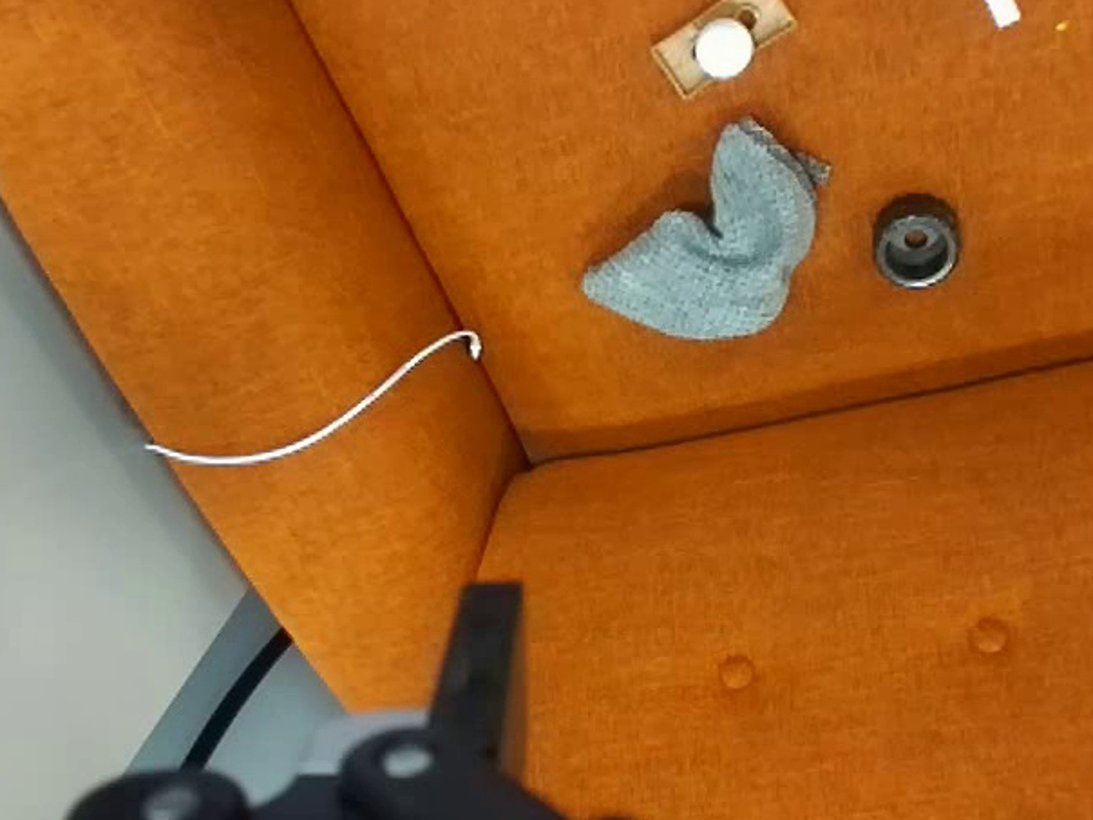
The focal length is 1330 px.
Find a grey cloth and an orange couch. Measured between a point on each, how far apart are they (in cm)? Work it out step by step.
Grey cloth: at (697, 276), depth ≈ 92.9 cm
Orange couch: at (891, 534), depth ≈ 92.8 cm
Gap across the image ≈ 22.6 cm
Depth gap = 92.9 − 92.8 = 0.1 cm
Total distance = √(gap across the image² + depth gap²) = √(22.6² + 0.1²) = 22.6 cm
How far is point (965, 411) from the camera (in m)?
0.983
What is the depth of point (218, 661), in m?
1.434
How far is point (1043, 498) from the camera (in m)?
0.897
